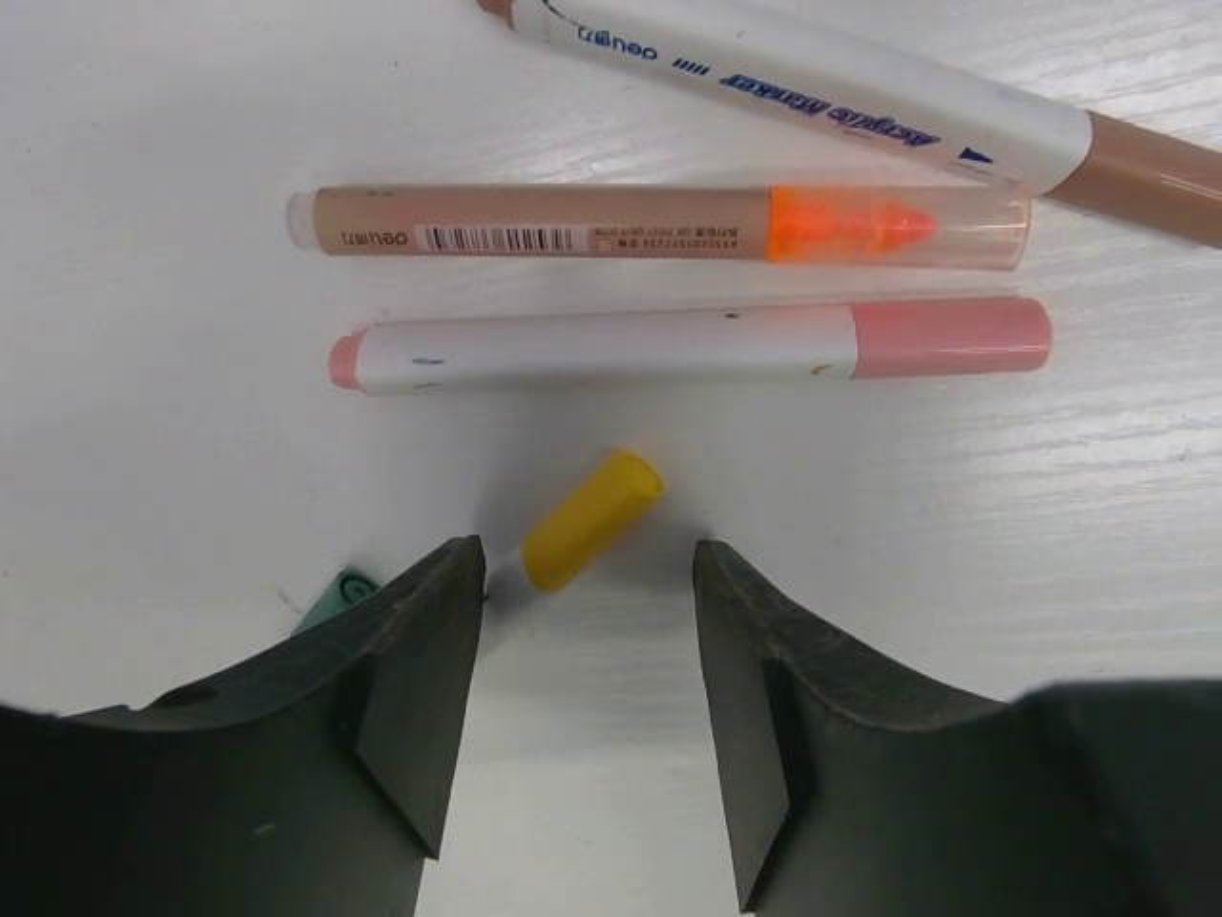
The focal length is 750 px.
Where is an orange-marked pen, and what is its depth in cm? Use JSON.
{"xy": [787, 224], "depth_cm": 11.6}
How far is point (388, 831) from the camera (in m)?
0.09
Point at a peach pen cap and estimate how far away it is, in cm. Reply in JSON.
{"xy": [940, 335], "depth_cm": 12.0}
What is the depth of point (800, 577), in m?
0.15
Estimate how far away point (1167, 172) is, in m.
0.11
